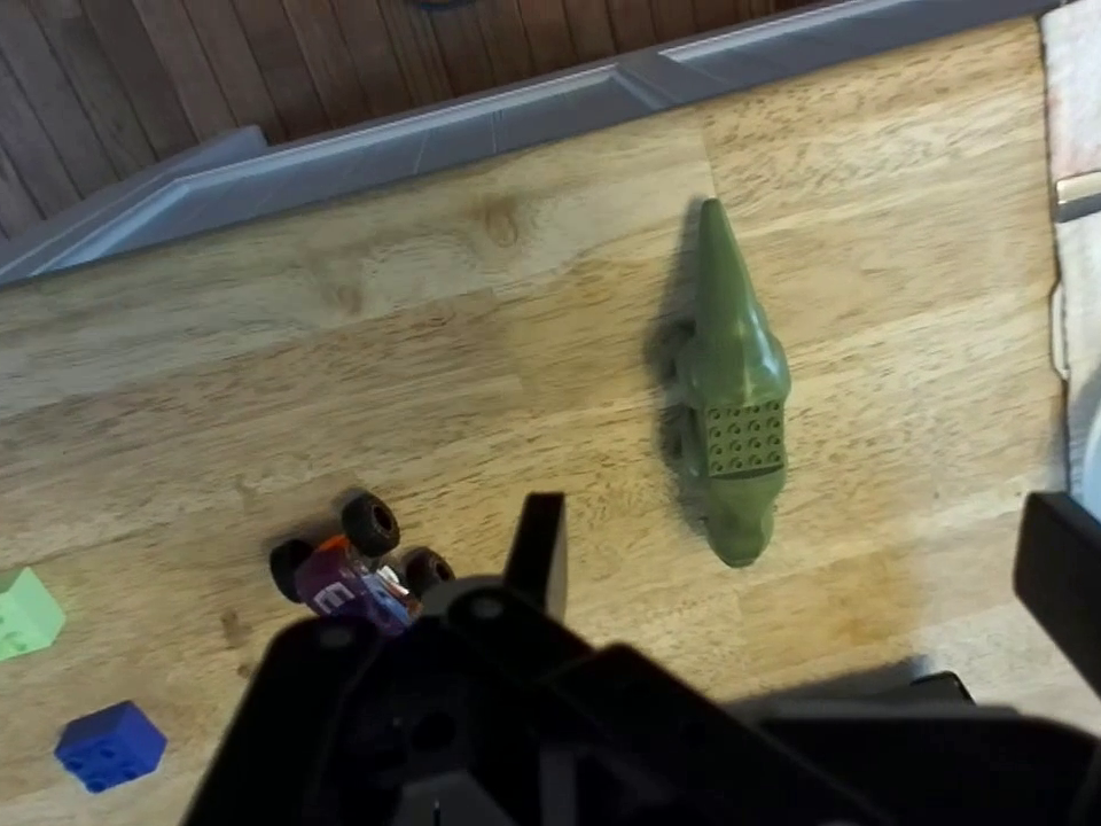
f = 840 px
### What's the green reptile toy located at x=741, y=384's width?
1.8 inches

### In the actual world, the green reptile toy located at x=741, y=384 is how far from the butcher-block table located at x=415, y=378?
5.5 inches

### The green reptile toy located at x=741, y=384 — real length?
5.8 inches

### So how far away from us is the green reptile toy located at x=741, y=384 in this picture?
12.6 inches

